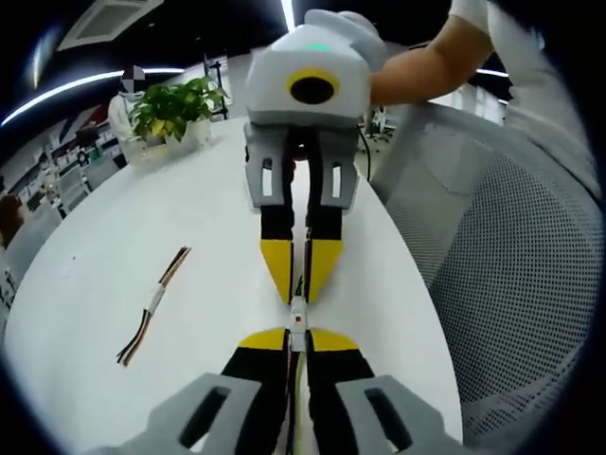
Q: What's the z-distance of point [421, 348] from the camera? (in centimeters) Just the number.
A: 11.7
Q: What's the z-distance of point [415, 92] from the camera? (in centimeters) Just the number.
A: 19.1
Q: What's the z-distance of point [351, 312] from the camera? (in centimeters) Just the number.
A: 15.1
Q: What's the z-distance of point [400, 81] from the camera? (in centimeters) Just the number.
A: 18.3
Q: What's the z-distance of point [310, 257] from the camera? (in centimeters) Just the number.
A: 13.4
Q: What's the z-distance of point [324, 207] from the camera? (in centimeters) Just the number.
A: 13.4
